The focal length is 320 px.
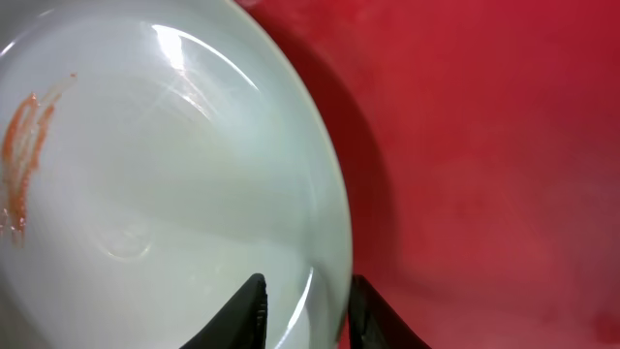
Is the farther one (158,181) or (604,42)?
(158,181)

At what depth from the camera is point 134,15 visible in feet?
0.36

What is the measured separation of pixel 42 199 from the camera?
0.430 ft

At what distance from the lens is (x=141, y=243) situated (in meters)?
0.12

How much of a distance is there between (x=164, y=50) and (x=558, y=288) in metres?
0.15

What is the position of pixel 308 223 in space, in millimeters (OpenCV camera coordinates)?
(1, 17, 108)

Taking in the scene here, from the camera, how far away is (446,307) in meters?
0.11

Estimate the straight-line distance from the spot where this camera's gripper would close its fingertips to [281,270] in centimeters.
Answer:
1.9

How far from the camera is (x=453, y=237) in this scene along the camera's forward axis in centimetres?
10.3

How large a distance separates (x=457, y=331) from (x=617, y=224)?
58 mm

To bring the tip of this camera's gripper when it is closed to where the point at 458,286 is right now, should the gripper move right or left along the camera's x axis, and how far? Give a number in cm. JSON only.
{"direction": "right", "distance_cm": 5.1}

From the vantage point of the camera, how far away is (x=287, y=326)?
0.11m

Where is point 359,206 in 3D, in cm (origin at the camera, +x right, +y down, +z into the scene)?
(1.8, 1.1, 10.8)

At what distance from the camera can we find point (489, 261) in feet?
0.34

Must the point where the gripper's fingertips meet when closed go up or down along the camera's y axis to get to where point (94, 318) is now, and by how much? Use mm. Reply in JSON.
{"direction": "down", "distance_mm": 27}

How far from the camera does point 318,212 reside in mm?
106

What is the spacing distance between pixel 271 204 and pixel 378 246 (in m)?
0.04

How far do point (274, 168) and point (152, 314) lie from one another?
0.260 ft

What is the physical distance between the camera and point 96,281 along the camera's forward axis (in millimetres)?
130

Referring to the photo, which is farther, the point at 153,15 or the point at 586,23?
the point at 153,15

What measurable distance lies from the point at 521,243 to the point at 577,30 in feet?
0.21

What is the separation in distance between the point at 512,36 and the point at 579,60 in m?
0.02

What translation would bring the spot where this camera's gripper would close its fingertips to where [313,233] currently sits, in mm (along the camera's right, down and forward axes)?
(2, -14, 13)

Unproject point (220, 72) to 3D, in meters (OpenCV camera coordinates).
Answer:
(-0.030, -0.035, 0.108)
